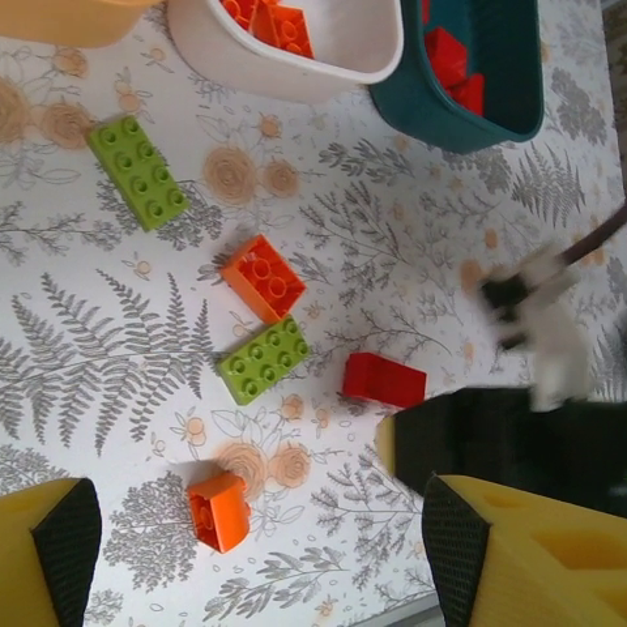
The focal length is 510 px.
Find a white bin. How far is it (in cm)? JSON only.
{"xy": [355, 33], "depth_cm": 39.3}
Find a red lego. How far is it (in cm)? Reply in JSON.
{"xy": [372, 378], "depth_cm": 35.6}
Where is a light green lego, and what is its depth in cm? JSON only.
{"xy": [120, 144], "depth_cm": 29.3}
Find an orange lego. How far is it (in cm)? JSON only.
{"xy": [256, 271], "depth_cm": 32.9}
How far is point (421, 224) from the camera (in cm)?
44.0
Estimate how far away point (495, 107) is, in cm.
47.2
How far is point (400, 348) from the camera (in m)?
0.407
